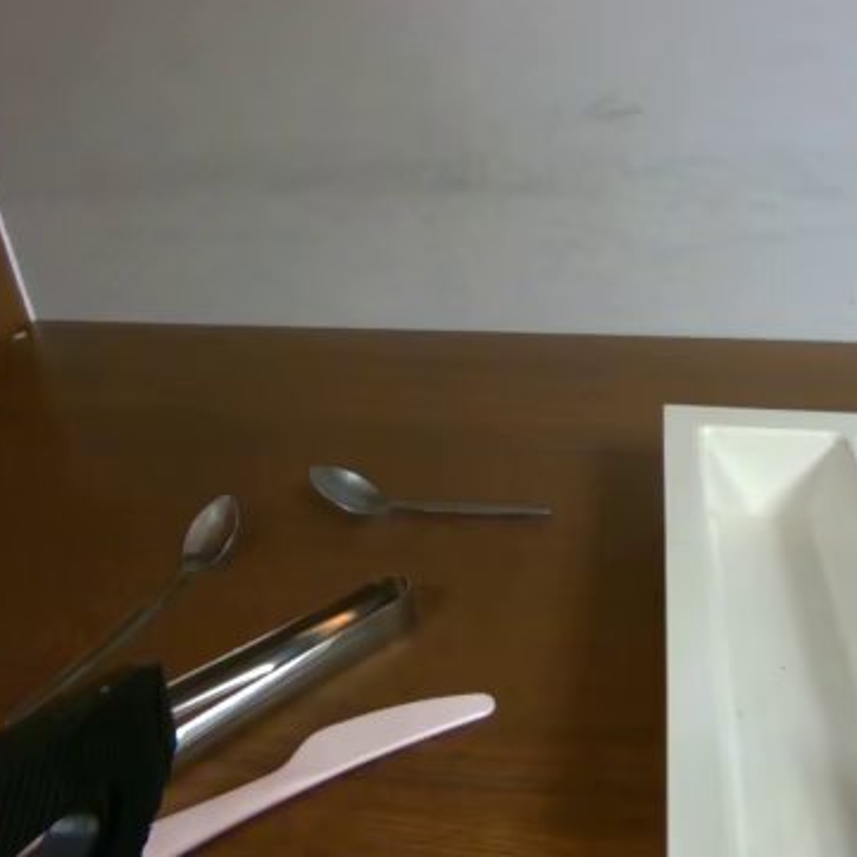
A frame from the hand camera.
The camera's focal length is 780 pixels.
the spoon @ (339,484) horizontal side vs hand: left
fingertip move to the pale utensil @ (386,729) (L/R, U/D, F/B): left 5.9cm; down 16.1cm; forward 14.4cm
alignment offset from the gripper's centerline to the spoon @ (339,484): left 11.0cm; down 14.0cm
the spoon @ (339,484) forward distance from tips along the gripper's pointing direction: 29.5cm
